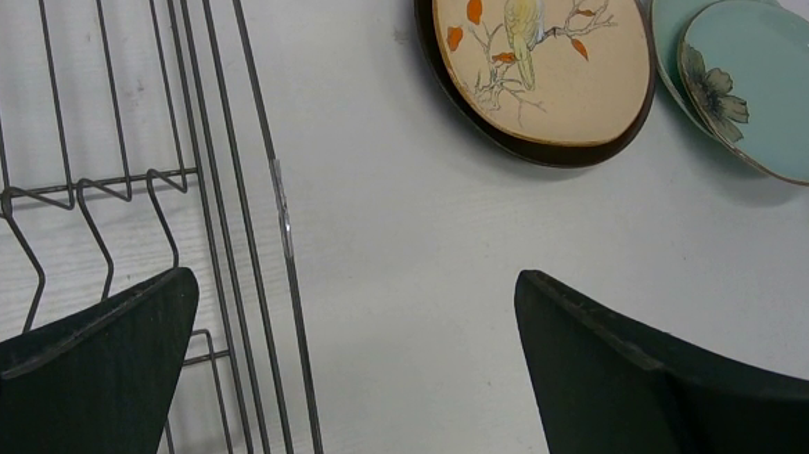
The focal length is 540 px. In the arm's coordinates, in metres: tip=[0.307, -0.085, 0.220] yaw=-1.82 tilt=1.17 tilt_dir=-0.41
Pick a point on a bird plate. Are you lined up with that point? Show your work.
Bird plate: pixel (534, 17)
Going straight down, the gripper lands at: (254, 324)
Error right in the picture ≈ 0.200 m
Error up in the picture ≈ 0.243 m
Picture right, in the arm's axes = (cos(yaw), sin(yaw)) = (cos(-1.82), sin(-1.82)) = (-0.247, -0.969)
Picture up, in the arm's axes = (-sin(yaw), cos(yaw)) = (0.969, -0.247)
Move = error right * picture right + error up * picture up = 0.200 * (-0.247, -0.969) + 0.243 * (0.969, -0.247) = (0.186, -0.254) m
New position = tip + move = (0.307, -0.085) + (0.186, -0.254) = (0.493, -0.339) m
Length of the move = sqrt(0.186^2 + (-0.254)^2) = 0.315 m
Lined up (within 0.02 m)? 0.315 >= 0.02, so no
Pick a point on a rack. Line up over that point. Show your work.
Rack: pixel (236, 155)
Going straight down, the gripper lands at: (254, 324)
Error right in the picture ≈ -0.019 m
Error up in the picture ≈ 0.106 m
Picture right, in the arm's axes = (cos(yaw), sin(yaw)) = (cos(-1.82), sin(-1.82)) = (-0.247, -0.969)
Picture up, in the arm's axes = (-sin(yaw), cos(yaw)) = (0.969, -0.247)
Move = error right * picture right + error up * picture up = -0.019 * (-0.247, -0.969) + 0.106 * (0.969, -0.247) = (0.107, -0.008) m
New position = tip + move = (0.307, -0.085) + (0.107, -0.008) = (0.414, -0.093) m
Length of the move = sqrt(0.107^2 + (-0.008)^2) = 0.107 m
Lined up to begin with (within 0.02 m)? 0.107 >= 0.02, so no
